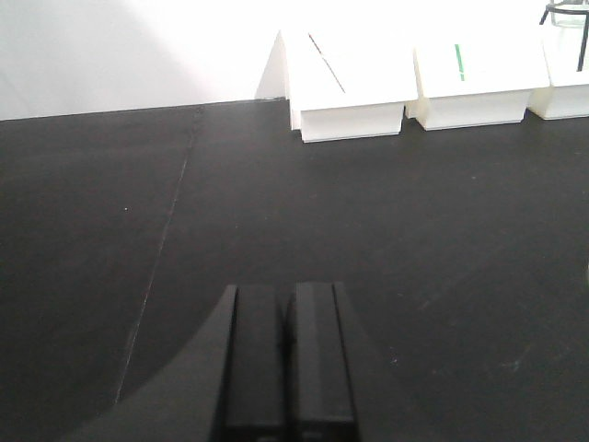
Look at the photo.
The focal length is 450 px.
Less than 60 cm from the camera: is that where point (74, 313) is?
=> Yep
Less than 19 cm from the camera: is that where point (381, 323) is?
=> Nope
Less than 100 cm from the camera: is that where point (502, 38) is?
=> Yep
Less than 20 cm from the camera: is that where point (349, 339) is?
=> Yep
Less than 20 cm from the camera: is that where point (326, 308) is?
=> Yep
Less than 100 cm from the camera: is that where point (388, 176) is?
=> Yep
